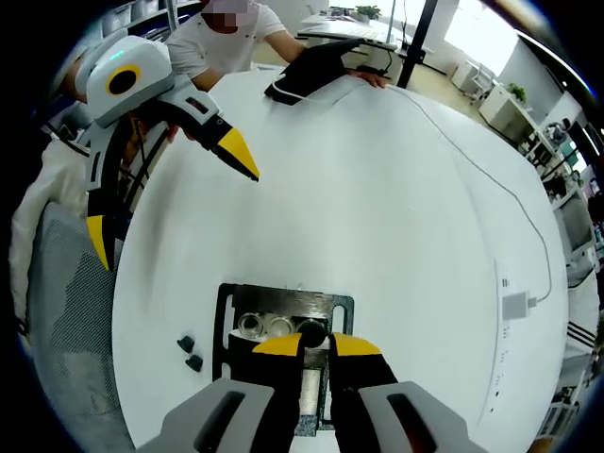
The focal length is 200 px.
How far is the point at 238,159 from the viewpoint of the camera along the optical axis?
143 millimetres

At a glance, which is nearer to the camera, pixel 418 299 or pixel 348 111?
pixel 418 299

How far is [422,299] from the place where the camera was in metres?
0.197

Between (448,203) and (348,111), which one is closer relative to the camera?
(448,203)

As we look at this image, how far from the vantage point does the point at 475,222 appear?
242 mm

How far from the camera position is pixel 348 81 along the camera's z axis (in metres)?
0.358

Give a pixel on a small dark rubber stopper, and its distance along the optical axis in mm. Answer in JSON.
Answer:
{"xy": [311, 332], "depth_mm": 122}

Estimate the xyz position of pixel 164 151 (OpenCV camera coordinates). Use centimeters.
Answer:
(-25.4, -15.2, 25.5)

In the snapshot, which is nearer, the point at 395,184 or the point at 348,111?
the point at 395,184

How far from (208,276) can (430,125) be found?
0.482m

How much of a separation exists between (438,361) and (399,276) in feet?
0.406

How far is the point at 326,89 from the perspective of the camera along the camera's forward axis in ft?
1.094

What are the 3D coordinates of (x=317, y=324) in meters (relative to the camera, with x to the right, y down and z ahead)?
(0.005, 0.057, 0.125)

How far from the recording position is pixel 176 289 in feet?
0.606

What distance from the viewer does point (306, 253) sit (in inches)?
8.23

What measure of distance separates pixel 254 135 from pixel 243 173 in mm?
157

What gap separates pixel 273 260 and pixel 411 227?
16.9 centimetres

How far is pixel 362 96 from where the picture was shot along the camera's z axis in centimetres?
33.3
